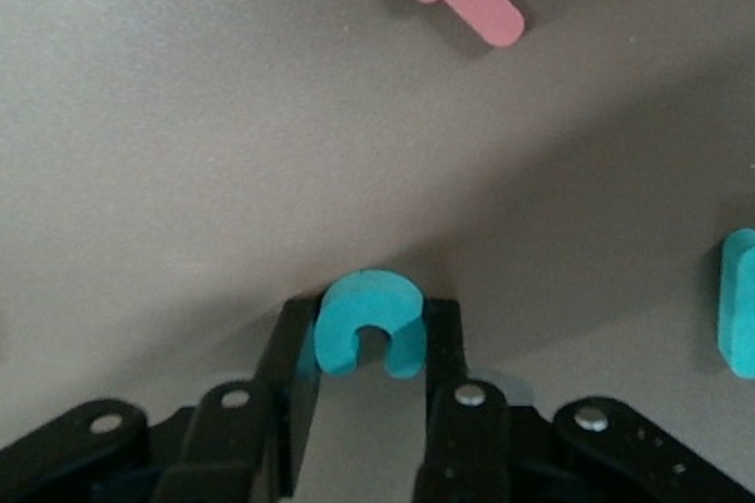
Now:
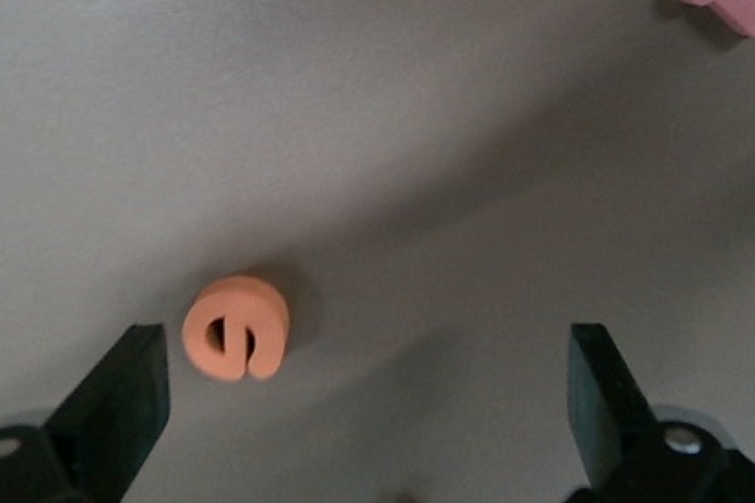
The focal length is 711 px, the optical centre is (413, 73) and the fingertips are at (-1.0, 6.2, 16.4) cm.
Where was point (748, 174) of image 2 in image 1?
[504, 209]
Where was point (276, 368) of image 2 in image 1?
out of view
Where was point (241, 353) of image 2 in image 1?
out of view
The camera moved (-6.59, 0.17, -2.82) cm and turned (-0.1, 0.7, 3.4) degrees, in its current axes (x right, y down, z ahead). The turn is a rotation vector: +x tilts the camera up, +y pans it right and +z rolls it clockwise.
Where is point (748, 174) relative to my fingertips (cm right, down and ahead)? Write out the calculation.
Same point in image 1: (504, 209)
Lens distortion: small
Corrected for the turn = (504, 209) rotated by (0.1, -0.7, -3.4) degrees = (503, 202)
Disparity in x = 503 - 748 = -245 px
Pixels from centre = 503 - 413 = 90 px
Depth = (focal length * move right - pixels from centre * move ahead) / disparity = (711 * (-6.59) - 90 * (-2.82)) / (-245) = (-4685.49 - (-253.8)) / (-245) = -4431.69 / (-245) = 18.1 cm
Right of the camera = (x - centre x) * depth / focal length = (748 - 413) * 18.1 / 711 = 8.5 cm
Down from the camera = (y - centre y) * depth / focal length = (174 - 73) * 18.1 / 711 = 2.6 cm
From the fingertips = (right, down, depth) - fingertips = (8.5, 2.6, 18.1) - (-1.0, 6.2, 16.4) = (9.5, -3.6, 1.7) cm
If I closed now, would that point be between the fingertips? no
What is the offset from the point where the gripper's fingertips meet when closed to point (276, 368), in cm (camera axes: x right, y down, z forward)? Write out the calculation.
Same point in image 1: out of view, so can't triangulate
Depth ~ 17.8 cm
Right of the camera = (x - centre x) * depth / focal length = (276 - 413) * 17.8 / 711 = -3.4 cm
Down from the camera = (y - centre y) * depth / focal length = (368 - 73) * 17.8 / 711 = 7.4 cm
From the fingertips = (right, down, depth) - fingertips = (-3.4, 7.4, 17.8) - (-1.0, 6.2, 16.4) = (-2.4, 1.2, 1.4) cm
If I closed now, would that point be between the fingertips? maybe
